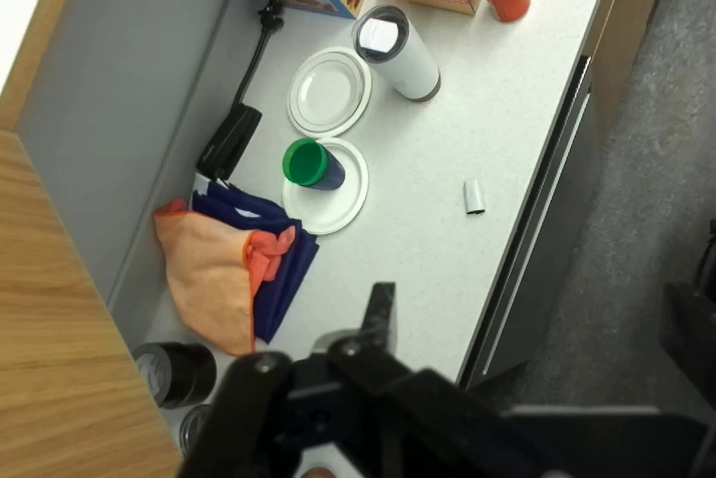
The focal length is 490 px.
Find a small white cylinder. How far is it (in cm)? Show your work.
Location: (473, 196)
Endpoints: (471, 179), (475, 214)
Apparent span = √((475 - 471)² + (214 - 179)²) = 35 px
Physical span ≈ 5.5 cm
Depth = focal length · physical span / apparent span = 490 · 5.5 / 35 = 77.0 cm
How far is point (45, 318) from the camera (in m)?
0.29
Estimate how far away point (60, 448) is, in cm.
24.4
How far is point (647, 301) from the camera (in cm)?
137.8
